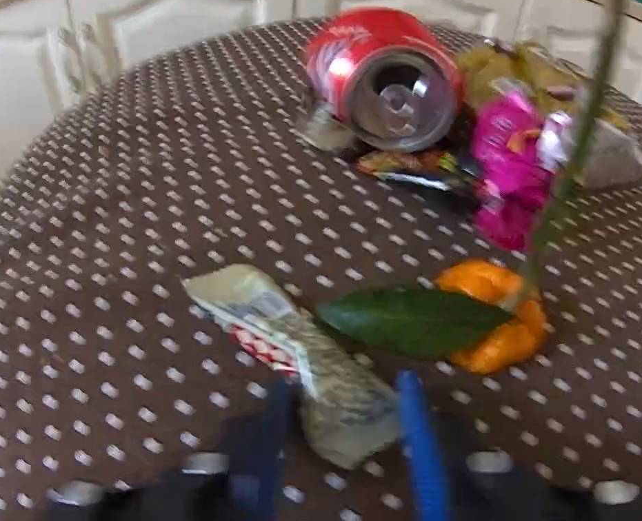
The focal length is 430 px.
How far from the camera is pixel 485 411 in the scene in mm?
120

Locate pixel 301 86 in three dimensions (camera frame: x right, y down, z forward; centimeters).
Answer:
(-1.4, -11.5, 26.3)

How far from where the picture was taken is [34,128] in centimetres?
72.3

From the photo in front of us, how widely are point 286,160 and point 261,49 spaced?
16.6 cm

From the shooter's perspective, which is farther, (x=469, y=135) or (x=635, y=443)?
(x=469, y=135)

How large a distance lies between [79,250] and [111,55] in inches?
26.16

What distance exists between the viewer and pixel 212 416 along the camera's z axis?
0.384ft

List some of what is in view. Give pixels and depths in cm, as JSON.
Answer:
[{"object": "crumpled pale snack wrapper", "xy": [302, 359], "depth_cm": 12.3}, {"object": "dark green leaf", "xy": [412, 322], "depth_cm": 12.3}]

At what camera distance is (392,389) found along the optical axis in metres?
0.123

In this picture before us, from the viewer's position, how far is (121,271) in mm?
153

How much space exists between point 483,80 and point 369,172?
0.342 ft

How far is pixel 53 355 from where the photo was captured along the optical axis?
0.126 metres

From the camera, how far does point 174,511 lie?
0.200 ft

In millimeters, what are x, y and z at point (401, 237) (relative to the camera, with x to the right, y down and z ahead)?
(33, -10, 172)

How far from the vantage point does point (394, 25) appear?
20.6 centimetres

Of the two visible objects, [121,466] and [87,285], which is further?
[87,285]

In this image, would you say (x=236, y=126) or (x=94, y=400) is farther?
(x=236, y=126)

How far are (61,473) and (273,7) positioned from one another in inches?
27.61
